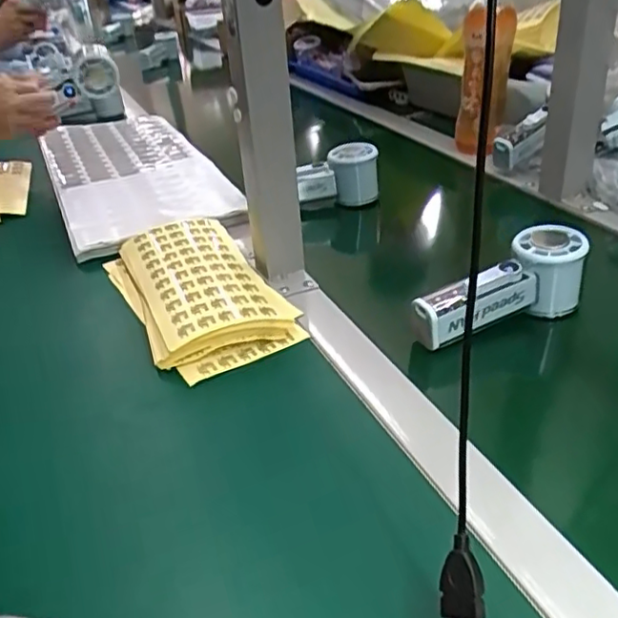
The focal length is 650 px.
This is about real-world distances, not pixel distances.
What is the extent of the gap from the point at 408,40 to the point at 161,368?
2.577 feet

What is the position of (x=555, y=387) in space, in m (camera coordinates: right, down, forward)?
(0.324, 0.103, 0.850)

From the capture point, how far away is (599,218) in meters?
0.666

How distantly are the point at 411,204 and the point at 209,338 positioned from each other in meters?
0.718

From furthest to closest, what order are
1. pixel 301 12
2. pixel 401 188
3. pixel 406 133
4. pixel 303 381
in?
pixel 301 12 → pixel 401 188 → pixel 406 133 → pixel 303 381

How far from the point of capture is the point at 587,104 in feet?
2.075

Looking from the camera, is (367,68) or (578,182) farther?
(367,68)

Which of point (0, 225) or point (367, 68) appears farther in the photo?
point (367, 68)

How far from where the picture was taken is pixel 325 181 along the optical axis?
2.356 feet

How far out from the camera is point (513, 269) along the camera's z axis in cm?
50.4

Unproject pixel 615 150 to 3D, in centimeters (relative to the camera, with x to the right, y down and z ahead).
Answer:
(34.0, -17.6, 71.6)

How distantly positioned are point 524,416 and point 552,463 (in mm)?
76

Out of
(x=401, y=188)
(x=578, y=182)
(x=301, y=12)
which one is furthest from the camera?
(x=301, y=12)

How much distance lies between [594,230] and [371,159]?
27.0 cm

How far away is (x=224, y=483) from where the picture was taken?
1.825 ft

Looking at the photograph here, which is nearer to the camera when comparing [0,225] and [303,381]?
[303,381]

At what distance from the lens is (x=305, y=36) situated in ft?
3.686

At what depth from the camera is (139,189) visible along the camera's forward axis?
0.838 metres

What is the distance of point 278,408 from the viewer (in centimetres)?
50.7

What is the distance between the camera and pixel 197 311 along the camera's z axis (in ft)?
1.679

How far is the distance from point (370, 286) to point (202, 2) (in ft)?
2.274

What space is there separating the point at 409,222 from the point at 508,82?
419 millimetres

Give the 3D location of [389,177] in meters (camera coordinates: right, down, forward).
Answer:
(0.134, -0.219, 1.078)
